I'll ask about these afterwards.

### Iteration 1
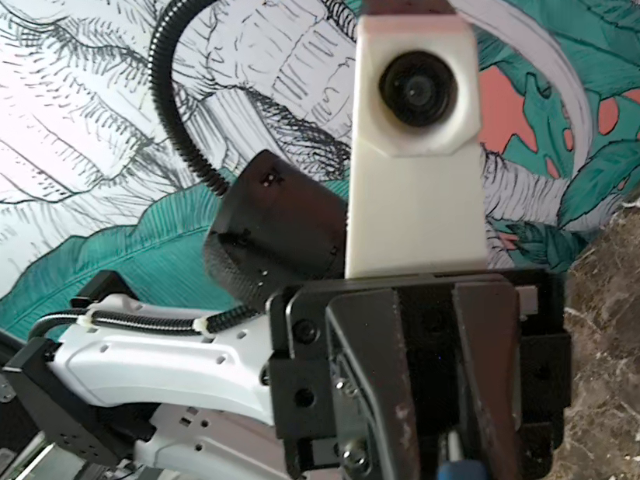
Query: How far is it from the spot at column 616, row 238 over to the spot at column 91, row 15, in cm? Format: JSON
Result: {"result_cm": 67.6}
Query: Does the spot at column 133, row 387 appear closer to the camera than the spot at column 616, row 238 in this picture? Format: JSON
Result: {"result": true}

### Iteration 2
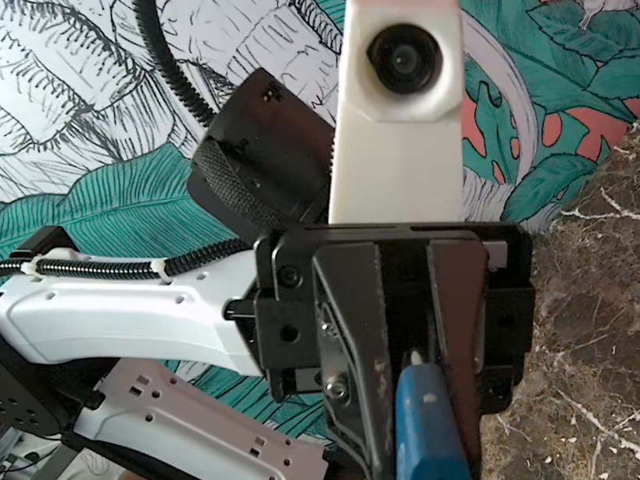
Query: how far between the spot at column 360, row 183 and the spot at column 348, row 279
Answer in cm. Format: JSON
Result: {"result_cm": 3.8}
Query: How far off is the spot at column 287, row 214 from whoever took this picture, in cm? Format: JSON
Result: {"result_cm": 26.0}
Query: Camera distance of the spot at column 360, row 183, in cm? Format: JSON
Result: {"result_cm": 18.7}
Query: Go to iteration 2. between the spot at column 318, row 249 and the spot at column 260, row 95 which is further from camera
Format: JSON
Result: {"result": "spot at column 260, row 95"}
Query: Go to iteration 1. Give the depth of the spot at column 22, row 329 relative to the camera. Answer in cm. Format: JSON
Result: {"result_cm": 82.9}
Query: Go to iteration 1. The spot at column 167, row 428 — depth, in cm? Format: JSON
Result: {"result_cm": 45.4}
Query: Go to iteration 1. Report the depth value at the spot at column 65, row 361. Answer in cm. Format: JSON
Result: {"result_cm": 40.2}
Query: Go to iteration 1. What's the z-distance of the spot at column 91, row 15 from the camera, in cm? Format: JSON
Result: {"result_cm": 71.8}
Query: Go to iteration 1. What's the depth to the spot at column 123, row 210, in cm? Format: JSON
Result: {"result_cm": 77.2}
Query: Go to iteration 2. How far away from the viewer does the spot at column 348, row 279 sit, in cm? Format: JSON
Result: {"result_cm": 16.3}
